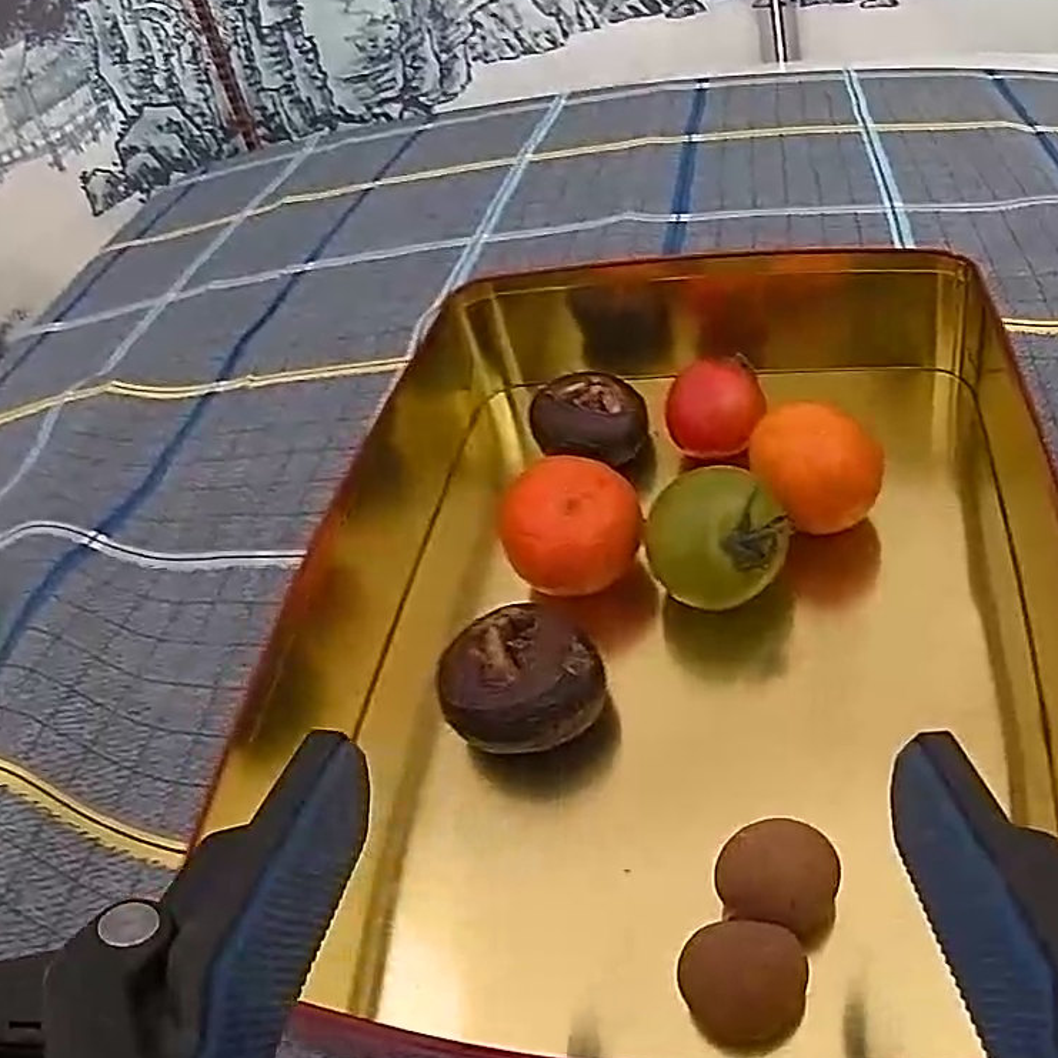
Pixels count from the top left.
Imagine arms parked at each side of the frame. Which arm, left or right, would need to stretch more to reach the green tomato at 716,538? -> left
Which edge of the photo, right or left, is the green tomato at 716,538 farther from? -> left
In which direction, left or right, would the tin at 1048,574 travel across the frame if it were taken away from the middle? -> right
